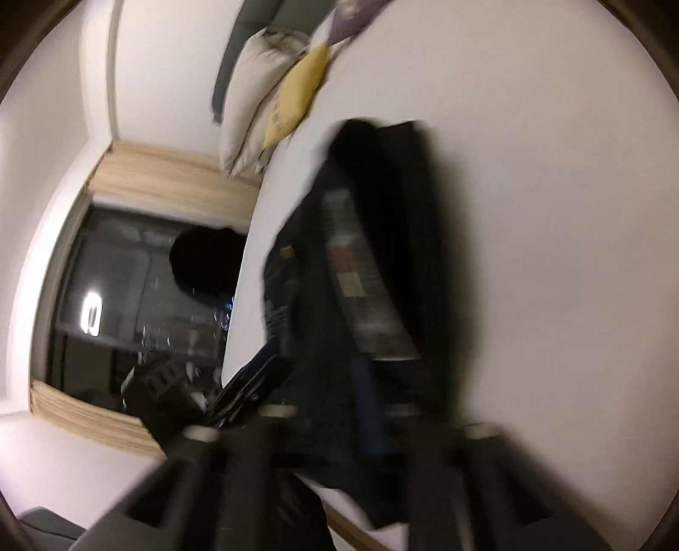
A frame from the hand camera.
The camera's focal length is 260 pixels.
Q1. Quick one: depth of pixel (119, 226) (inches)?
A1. 80 inches.

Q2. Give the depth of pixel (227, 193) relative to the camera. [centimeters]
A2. 235 centimeters.

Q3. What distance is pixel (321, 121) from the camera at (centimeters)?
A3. 60 centimeters.

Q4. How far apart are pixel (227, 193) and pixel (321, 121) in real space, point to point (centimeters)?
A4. 210 centimeters.

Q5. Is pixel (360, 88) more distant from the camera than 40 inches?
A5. Nope.

